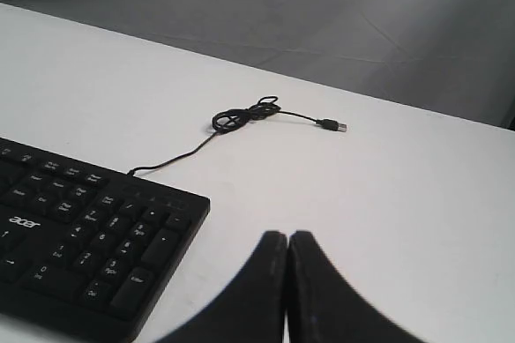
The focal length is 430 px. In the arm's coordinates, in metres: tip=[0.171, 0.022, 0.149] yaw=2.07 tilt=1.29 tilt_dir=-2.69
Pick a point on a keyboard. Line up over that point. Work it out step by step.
Keyboard: pixel (80, 243)
Where the gripper would land: below the image
Offset right in the image ~ -0.110 m
Offset up in the image ~ 0.124 m
Image right, in the arm's axes = (cos(yaw), sin(yaw)) = (cos(2.07), sin(2.07)) = (-0.479, 0.878)
Image up, in the arm's axes = (-sin(yaw), cos(yaw)) = (-0.878, -0.479)
Move = offset right * image right + offset up * image up = -0.110 * (-0.479, 0.878) + 0.124 * (-0.878, -0.479) = (-0.056, -0.156) m
Target = tip + move = (0.171, 0.022) + (-0.056, -0.156) = (0.115, -0.134) m
Length of the move = sqrt((-0.056)**2 + (-0.156)**2) = 0.166 m
Already lined up (within 0.02 m)? 0.166 >= 0.02, so no
